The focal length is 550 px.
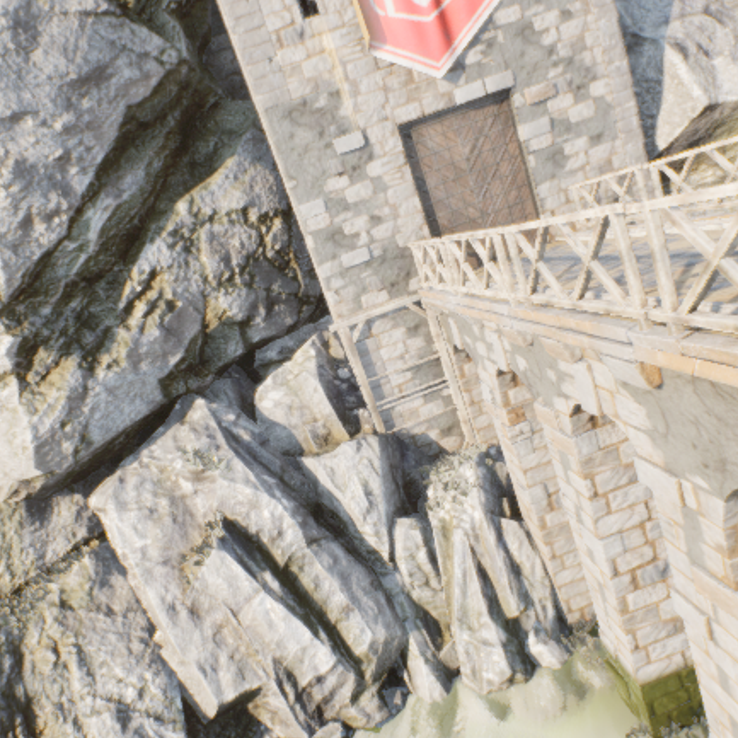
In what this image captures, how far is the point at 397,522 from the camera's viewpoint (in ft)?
45.0

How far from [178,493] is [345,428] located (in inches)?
179

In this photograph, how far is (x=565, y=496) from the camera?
9.63 m

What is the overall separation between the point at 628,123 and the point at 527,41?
3309 millimetres

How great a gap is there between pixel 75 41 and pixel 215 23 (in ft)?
13.2

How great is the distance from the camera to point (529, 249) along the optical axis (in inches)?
277

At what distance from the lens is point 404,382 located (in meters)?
14.7

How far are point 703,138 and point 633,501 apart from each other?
10.9m

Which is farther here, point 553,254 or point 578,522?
point 553,254

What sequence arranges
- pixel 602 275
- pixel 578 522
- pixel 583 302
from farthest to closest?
1. pixel 578 522
2. pixel 583 302
3. pixel 602 275

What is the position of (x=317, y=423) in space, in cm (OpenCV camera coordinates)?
(-139, 150, 1467)

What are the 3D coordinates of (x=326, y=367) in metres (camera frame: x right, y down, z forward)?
(-1.23, -0.02, 15.59)

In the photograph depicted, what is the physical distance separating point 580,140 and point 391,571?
39.1 feet

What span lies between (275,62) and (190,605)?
42.2 ft

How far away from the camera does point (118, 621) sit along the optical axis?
12.8 meters

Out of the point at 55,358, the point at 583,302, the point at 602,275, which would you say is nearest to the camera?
the point at 602,275

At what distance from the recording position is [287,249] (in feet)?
49.9

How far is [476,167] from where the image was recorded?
1418 centimetres

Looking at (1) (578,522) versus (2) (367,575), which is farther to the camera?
(2) (367,575)

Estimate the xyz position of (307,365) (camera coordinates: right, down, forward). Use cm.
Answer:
(-175, -6, 1542)

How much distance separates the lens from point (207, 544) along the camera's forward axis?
503 inches

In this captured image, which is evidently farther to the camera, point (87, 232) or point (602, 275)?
point (87, 232)

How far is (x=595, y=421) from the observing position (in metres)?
8.42
